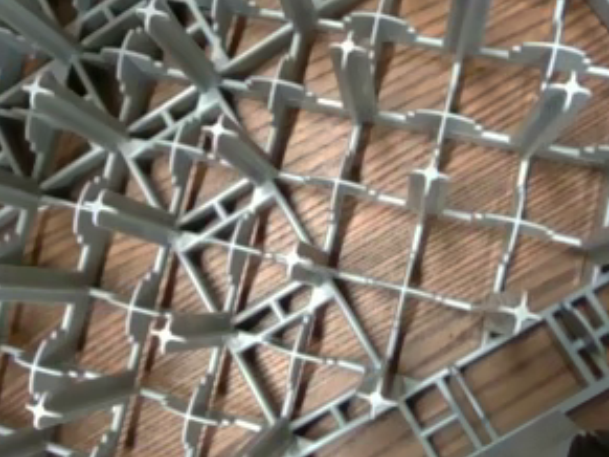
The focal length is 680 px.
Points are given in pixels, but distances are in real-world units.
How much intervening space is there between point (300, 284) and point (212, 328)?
0.046 m

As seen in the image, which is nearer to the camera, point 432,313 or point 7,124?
point 432,313

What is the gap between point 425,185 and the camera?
25.6 cm

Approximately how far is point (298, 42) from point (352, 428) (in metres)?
0.176

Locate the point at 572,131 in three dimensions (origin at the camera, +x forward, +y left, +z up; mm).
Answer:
(309, -119, 44)

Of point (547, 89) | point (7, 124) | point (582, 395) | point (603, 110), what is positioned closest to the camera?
point (547, 89)

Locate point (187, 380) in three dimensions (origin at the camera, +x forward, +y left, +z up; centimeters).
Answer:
(32.3, 5.6, -7.2)

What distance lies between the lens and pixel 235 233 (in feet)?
1.011

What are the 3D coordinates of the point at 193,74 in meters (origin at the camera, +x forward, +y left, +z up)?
(0.297, 0.049, 0.068)

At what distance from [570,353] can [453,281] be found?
56mm

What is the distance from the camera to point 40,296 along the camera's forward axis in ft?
0.907

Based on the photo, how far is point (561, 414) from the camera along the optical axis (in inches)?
11.16

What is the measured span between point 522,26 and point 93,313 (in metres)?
0.247

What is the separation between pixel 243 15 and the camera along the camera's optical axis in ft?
1.096

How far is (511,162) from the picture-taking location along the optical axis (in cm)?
31.1

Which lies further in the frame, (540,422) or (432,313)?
(432,313)

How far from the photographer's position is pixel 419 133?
0.318m

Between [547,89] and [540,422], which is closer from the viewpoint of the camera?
[547,89]

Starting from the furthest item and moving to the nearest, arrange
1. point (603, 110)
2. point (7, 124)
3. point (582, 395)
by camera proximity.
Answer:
point (7, 124)
point (603, 110)
point (582, 395)

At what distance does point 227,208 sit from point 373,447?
5.02 inches

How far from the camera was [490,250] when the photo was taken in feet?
1.021

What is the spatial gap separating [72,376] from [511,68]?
24.8cm

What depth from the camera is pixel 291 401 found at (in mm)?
301
